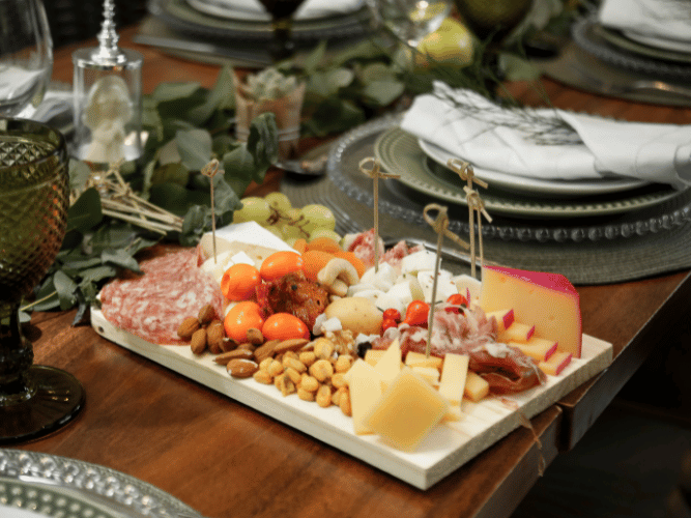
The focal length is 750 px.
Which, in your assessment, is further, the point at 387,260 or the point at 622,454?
the point at 622,454

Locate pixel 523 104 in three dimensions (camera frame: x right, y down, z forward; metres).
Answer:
(0.34, -0.29, 1.44)

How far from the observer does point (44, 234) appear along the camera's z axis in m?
0.60

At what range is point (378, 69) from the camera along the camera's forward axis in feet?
4.73

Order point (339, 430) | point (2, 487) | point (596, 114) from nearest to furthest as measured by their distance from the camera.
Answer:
point (2, 487)
point (339, 430)
point (596, 114)

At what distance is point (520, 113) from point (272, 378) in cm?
62

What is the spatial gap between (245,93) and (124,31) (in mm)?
785

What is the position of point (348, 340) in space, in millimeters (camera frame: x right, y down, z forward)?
(3, 74, 683)

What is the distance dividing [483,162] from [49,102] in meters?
0.65

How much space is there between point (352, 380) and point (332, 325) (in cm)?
9

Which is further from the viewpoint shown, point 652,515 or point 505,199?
point 652,515

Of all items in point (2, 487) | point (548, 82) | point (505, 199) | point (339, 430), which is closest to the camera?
point (2, 487)

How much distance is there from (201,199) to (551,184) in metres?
0.44

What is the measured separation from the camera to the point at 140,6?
2638mm

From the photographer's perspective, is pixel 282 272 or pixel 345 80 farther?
pixel 345 80

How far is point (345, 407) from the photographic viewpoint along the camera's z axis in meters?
0.61

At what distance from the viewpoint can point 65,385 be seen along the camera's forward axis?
0.66 m

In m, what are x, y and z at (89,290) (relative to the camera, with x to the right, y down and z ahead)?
(-0.27, 0.03, 0.78)

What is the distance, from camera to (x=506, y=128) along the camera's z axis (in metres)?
1.03

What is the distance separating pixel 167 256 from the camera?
0.86 metres

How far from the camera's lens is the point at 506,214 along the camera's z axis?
978mm

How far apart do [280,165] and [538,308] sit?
52 centimetres

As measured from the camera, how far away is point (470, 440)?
1.92 feet
